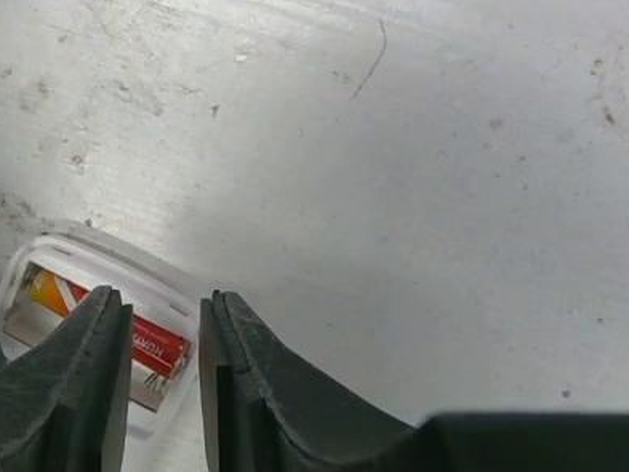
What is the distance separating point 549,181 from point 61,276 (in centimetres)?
12.2

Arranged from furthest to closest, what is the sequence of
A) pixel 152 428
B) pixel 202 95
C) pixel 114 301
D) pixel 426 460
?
pixel 152 428, pixel 202 95, pixel 114 301, pixel 426 460

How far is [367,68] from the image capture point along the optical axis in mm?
166

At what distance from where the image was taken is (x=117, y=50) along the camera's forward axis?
16.5 centimetres

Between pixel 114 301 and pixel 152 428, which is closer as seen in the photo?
pixel 114 301

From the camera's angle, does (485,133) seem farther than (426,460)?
Yes

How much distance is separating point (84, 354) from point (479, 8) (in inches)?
4.61

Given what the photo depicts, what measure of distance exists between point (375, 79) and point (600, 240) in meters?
0.064

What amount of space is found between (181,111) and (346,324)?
0.222 ft

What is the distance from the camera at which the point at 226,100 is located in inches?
6.61

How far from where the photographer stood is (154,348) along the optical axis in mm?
179

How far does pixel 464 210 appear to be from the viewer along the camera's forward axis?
174mm

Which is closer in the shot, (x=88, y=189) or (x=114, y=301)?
(x=114, y=301)

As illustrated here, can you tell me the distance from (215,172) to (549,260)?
8.2 centimetres

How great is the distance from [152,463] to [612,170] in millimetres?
138

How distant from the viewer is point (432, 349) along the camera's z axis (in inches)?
7.18

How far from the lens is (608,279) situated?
17.8 centimetres

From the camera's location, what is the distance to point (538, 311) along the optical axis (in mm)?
180

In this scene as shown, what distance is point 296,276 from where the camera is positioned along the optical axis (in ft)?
0.585

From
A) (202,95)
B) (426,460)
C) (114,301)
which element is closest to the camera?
(426,460)

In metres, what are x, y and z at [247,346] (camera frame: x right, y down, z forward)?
(-0.010, 0.017, 0.106)

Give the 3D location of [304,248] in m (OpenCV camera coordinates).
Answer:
(-0.003, 0.003, 0.177)

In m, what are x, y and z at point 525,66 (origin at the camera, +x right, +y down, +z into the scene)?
(0.046, -0.038, 0.166)
